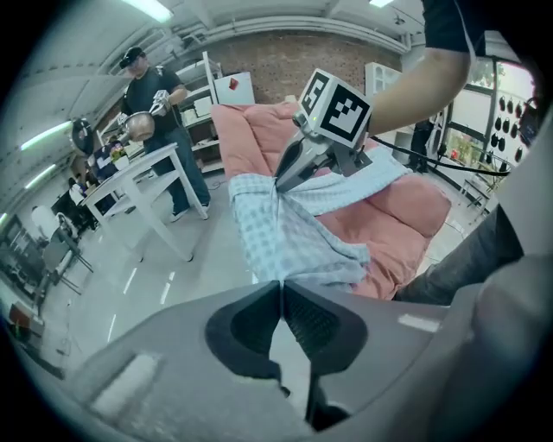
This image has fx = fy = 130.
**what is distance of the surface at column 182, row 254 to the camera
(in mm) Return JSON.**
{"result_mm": 834}

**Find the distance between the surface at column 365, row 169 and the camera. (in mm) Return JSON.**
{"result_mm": 451}

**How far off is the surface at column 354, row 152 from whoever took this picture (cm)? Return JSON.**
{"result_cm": 16.3}

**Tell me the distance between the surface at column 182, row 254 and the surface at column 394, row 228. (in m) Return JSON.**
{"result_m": 1.259}

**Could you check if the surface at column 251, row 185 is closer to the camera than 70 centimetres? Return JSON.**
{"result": true}

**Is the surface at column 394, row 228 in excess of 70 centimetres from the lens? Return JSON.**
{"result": false}

